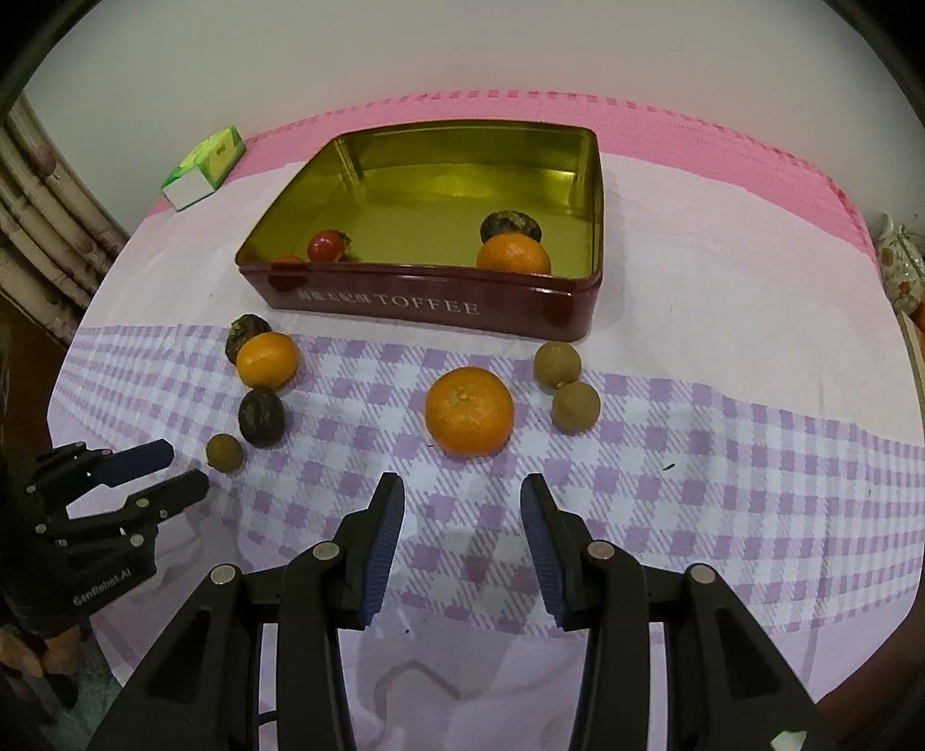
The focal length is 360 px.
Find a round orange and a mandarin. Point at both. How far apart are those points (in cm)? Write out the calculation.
Round orange: pixel (467, 405), depth ≈ 15.6 cm
Mandarin: pixel (509, 251), depth ≈ 17.7 cm
Difference in the image plane ≈ 8.3 cm
Depth difference = 17.7 - 15.6 = 2.1 cm
Distance = sqrt(difference in the image plane^2 + depth difference^2) = sqrt(8.3^2 + 2.1^2) = 8.6 cm
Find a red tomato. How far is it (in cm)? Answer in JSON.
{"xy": [329, 246], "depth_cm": 22.8}
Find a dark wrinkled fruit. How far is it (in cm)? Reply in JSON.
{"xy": [261, 415], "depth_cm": 18.0}
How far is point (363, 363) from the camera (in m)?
0.21
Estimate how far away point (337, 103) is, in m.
0.39
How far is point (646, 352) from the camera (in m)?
0.18
